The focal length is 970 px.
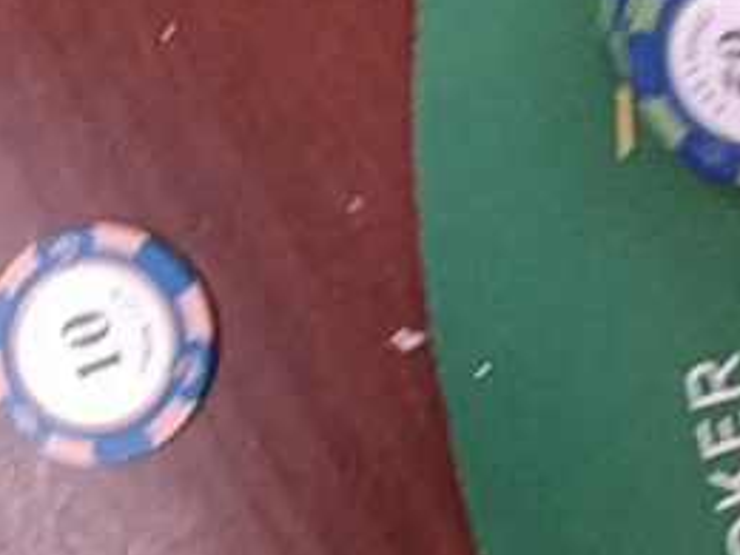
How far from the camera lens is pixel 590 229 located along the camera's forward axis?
16.1cm

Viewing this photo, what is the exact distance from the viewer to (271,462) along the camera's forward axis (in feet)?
0.518

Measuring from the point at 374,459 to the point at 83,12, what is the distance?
0.302 feet

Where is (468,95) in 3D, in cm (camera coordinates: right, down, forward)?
(1.7, -3.1, 16.1)

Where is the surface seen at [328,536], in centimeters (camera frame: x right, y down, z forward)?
(-0.7, 4.3, 15.8)

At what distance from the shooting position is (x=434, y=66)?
0.161 metres

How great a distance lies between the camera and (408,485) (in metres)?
0.159

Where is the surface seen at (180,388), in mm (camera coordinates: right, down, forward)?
(-31, 18, 155)

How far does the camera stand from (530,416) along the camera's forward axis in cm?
15.9

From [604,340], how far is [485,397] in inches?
0.89

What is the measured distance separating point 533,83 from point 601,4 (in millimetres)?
19

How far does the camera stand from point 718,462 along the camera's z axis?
0.160 metres

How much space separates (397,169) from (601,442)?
0.057m

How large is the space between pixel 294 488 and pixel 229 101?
0.066 metres

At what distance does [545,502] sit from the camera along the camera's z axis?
15.8cm

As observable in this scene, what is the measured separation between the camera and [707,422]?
16.0 cm

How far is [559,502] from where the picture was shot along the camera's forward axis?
6.22 inches

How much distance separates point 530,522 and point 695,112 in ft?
0.238
